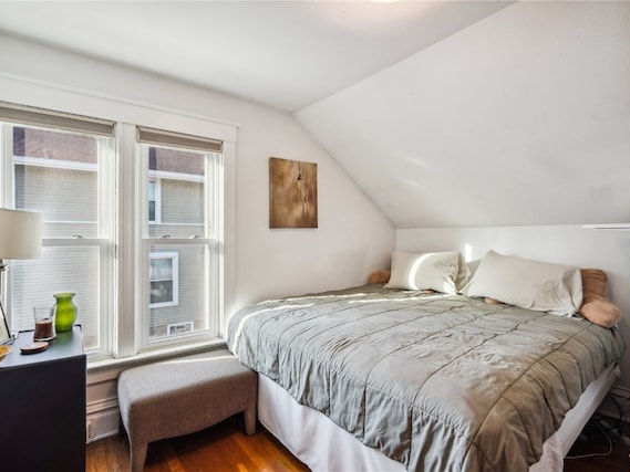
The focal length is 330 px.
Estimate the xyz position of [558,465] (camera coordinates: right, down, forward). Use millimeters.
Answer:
(924, 876, 1297)

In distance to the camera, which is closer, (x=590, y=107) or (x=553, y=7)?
(x=553, y=7)

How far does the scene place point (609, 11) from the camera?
1.52 metres

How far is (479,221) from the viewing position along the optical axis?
3040 millimetres

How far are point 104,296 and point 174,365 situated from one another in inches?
25.7

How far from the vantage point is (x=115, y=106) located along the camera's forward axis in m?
2.06

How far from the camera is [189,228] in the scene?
8.04ft

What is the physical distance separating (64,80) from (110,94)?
0.24 meters

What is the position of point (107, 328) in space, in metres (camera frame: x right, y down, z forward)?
(-1.36, 0.61, 2.11)

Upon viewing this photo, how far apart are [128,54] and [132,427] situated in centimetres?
211

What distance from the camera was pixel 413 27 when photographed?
1751 millimetres

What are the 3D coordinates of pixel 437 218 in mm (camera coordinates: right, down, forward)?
(1200, -174, 3295)

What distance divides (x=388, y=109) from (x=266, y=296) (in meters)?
1.76

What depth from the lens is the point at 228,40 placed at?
1.83m

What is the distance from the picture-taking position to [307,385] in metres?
1.61

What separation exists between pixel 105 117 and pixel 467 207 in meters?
2.86

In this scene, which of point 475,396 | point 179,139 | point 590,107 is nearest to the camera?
point 475,396

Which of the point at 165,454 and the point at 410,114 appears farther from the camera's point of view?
the point at 410,114

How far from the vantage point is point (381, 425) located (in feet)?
4.07

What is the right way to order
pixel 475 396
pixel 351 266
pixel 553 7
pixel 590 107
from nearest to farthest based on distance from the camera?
pixel 475 396 < pixel 553 7 < pixel 590 107 < pixel 351 266

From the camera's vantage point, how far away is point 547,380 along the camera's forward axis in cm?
129

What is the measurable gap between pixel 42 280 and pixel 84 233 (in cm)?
35

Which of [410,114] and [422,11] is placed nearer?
[422,11]
